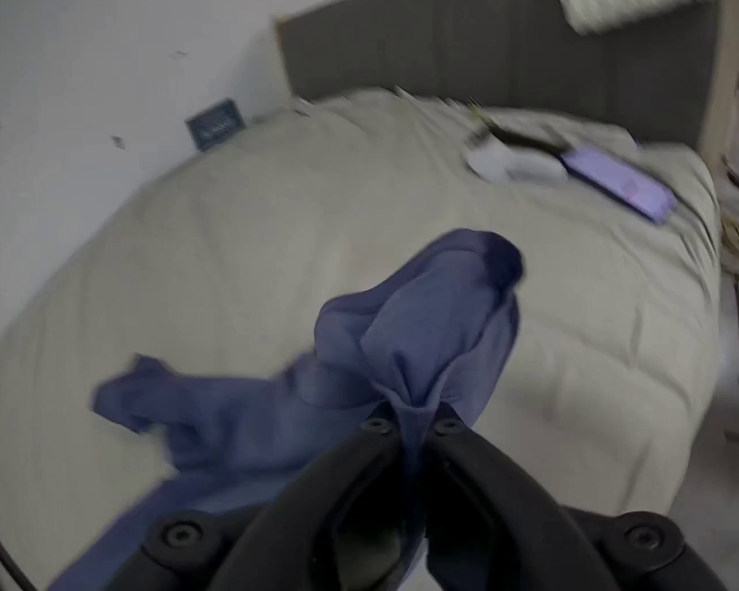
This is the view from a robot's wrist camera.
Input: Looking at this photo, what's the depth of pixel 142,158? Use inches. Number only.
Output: 30.8
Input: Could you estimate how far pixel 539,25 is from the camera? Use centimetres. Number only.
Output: 32.3
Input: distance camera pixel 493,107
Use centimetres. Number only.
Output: 47.6
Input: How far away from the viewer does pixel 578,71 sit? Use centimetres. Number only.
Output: 33.1
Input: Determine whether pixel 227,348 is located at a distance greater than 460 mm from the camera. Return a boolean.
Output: false
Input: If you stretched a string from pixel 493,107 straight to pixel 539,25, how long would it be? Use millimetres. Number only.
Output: 173
